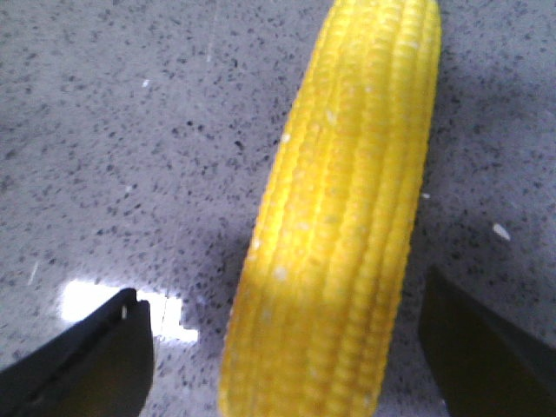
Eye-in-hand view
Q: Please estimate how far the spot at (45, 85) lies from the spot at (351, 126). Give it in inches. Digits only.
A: 5.2
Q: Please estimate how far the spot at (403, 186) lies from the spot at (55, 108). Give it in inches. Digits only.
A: 5.6
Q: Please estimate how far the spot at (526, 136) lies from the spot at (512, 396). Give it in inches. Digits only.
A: 4.9
